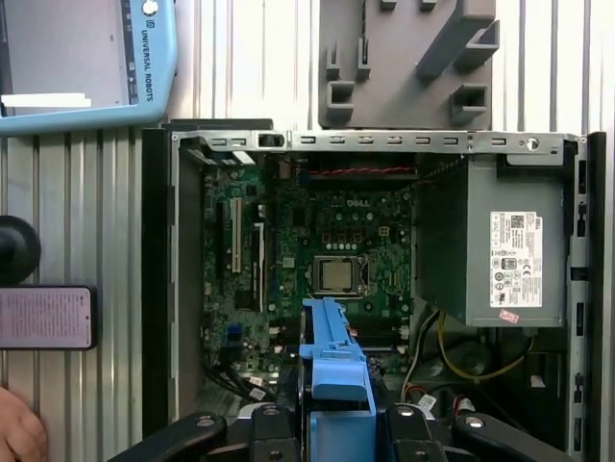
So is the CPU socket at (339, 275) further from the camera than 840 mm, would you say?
nope
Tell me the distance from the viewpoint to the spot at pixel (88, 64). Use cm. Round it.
Roughly 43 cm from the viewpoint.
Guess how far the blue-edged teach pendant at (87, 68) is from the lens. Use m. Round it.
Estimated at 0.43 m.
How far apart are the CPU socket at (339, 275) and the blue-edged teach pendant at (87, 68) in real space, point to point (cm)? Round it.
About 37 cm apart.
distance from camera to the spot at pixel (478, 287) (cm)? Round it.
Maybe 31 cm.
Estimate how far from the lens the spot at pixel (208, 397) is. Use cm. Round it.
43 cm from the camera.
